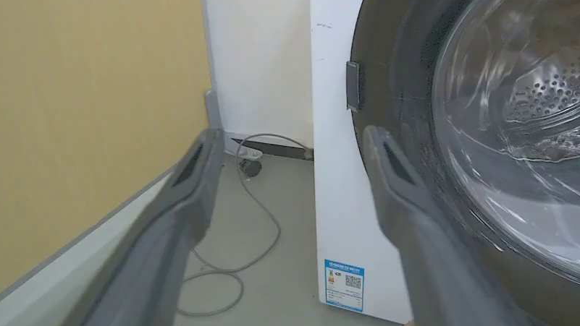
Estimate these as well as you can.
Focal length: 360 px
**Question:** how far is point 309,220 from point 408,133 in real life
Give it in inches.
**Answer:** 22.0 inches

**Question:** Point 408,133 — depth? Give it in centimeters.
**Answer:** 44.2 centimeters

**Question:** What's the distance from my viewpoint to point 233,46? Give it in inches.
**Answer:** 43.0 inches

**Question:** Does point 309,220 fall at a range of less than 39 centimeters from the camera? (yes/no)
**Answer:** no

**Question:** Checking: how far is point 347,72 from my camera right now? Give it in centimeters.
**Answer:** 41.5 centimeters

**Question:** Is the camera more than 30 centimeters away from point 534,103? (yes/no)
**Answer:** yes

